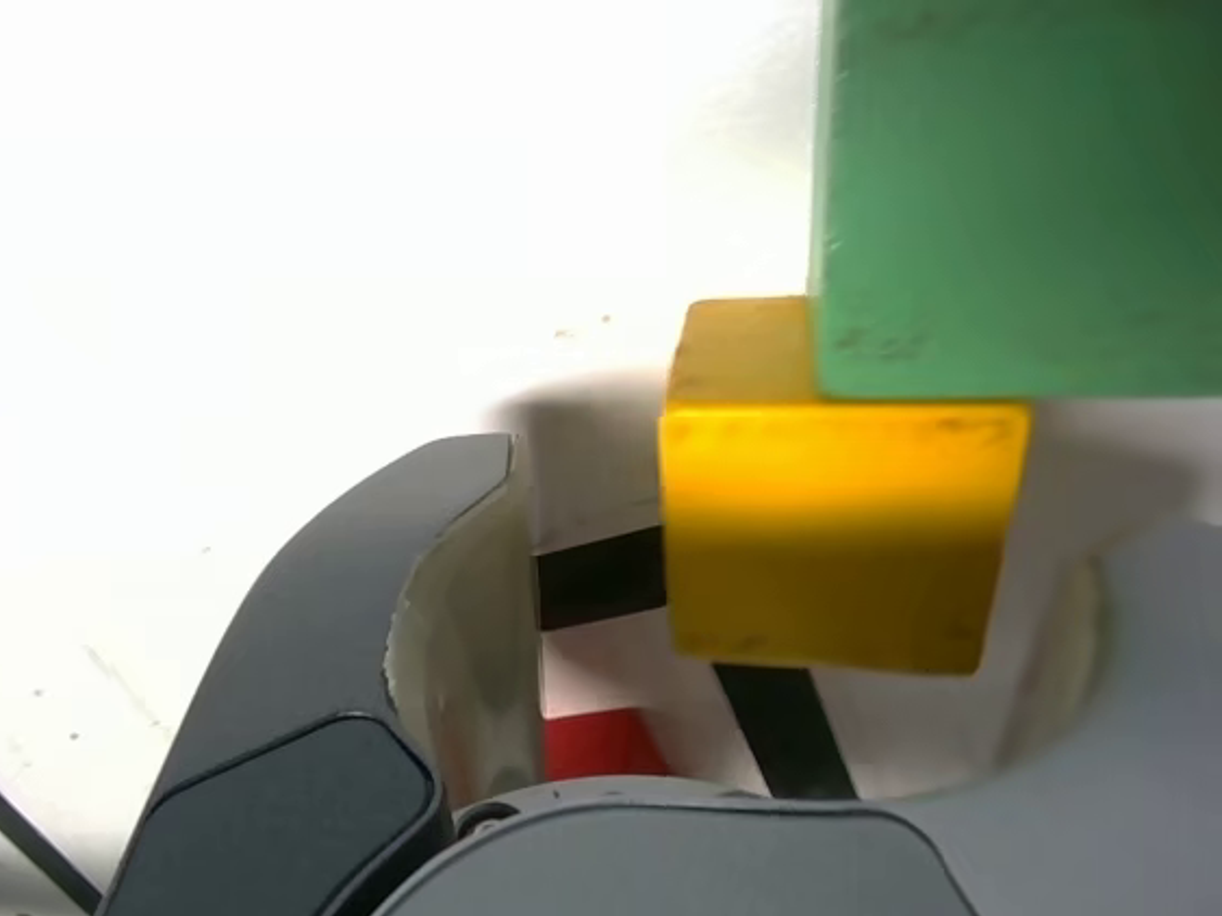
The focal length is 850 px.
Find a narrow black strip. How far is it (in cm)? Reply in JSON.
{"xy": [775, 704], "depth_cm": 17.4}
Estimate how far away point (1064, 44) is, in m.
0.07
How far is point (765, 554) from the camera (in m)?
0.11
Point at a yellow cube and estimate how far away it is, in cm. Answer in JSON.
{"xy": [834, 530], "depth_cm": 10.3}
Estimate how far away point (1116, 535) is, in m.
0.14
